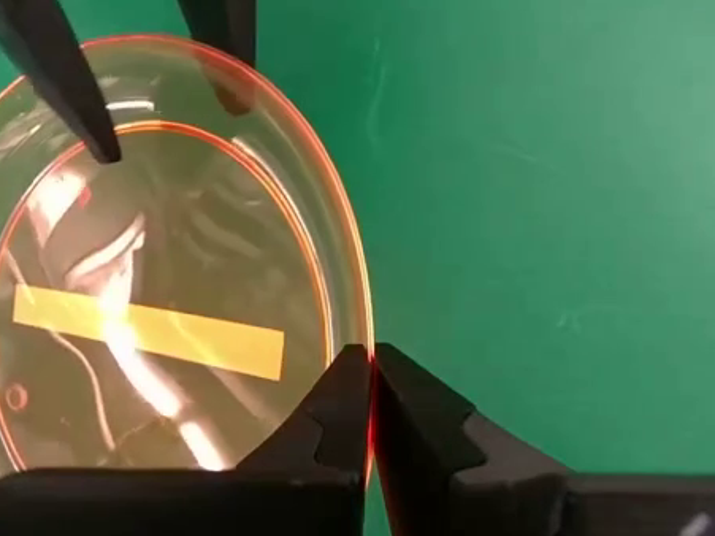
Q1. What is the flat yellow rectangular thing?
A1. A strip that looks like tape or paper.

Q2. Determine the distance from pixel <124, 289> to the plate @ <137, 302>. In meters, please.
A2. approximately 0.006 meters

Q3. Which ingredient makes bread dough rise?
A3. Yeast

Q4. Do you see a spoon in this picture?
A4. No, there isn't a spoon in view.

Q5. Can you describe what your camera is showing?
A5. Black gripper fingers are at the rim of a clear, round, plate-like dish with orange-red edges, with a yellow strip visible within its outline, over a green surface.

